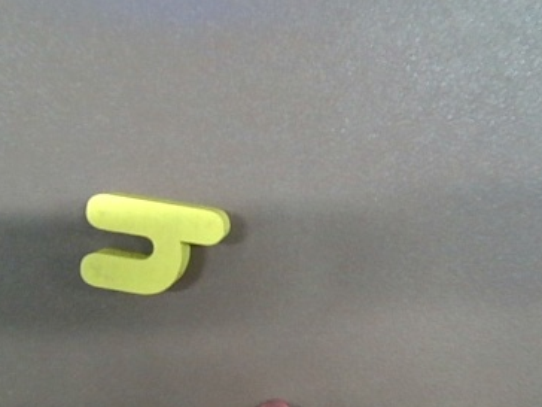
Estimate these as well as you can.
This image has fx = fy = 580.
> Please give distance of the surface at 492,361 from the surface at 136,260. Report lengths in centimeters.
About 9.4cm apart.
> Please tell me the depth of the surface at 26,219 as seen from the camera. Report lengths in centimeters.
Estimated at 14.8cm.
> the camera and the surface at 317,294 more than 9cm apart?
Yes
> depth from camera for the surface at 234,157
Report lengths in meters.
Somewhere near 0.144m.
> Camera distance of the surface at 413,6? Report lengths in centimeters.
13.9cm from the camera.
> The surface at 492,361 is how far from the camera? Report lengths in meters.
Somewhere near 0.144m.
